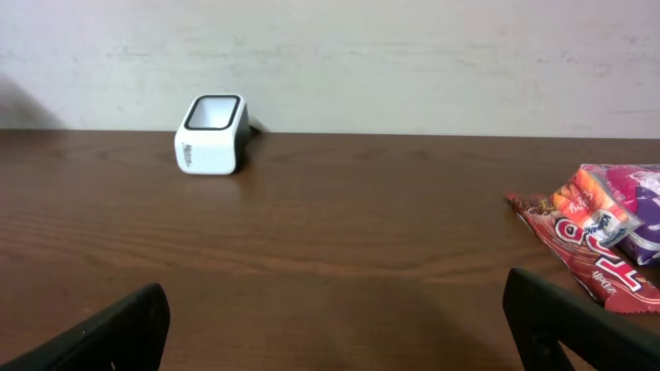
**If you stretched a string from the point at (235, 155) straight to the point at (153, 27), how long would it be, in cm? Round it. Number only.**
27

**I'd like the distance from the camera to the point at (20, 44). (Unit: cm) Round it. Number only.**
58

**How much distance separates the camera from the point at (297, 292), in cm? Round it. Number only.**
31

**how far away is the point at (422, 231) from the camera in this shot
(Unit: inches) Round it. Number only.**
15

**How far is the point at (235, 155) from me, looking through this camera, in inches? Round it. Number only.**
18

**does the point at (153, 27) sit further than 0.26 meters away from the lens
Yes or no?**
Yes

